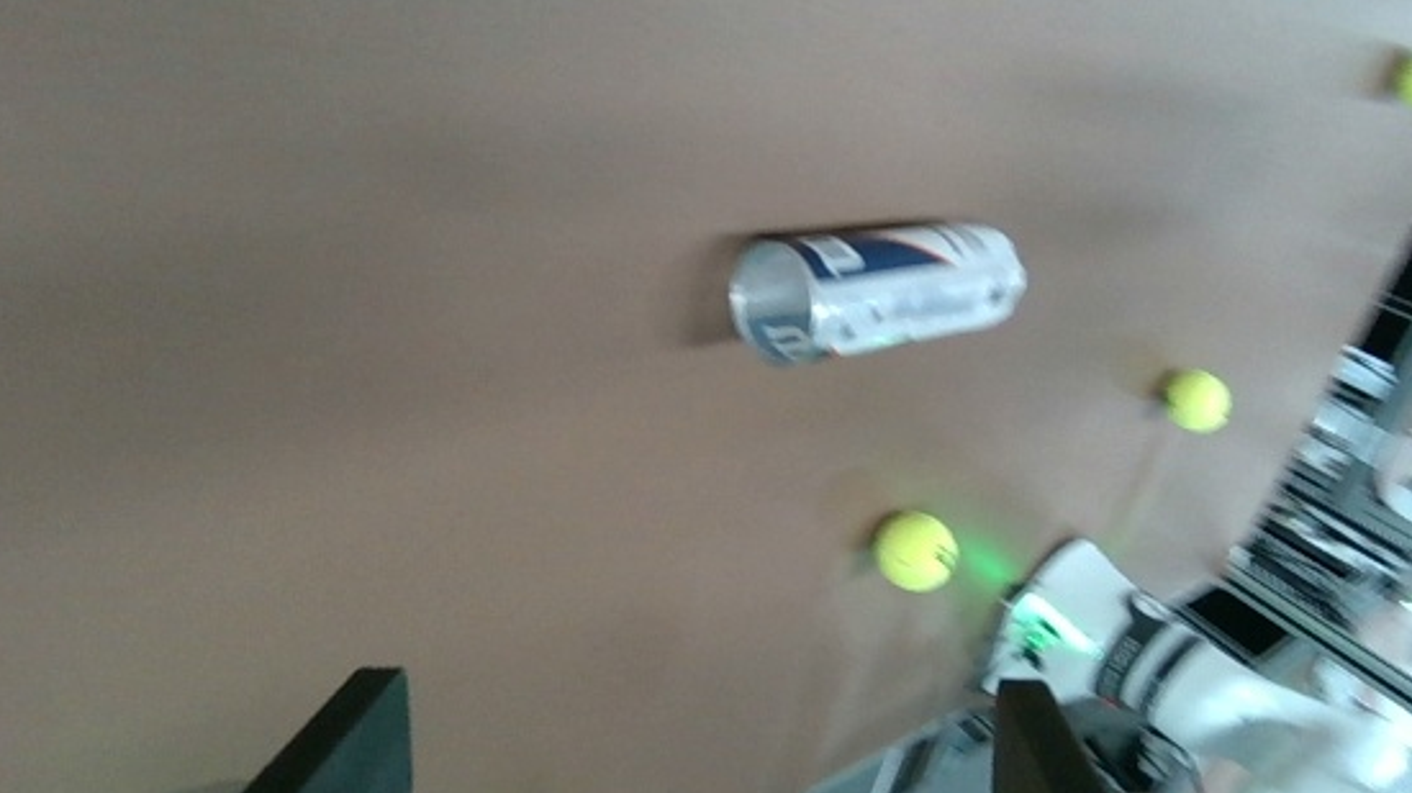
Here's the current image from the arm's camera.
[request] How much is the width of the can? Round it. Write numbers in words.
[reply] eight centimetres
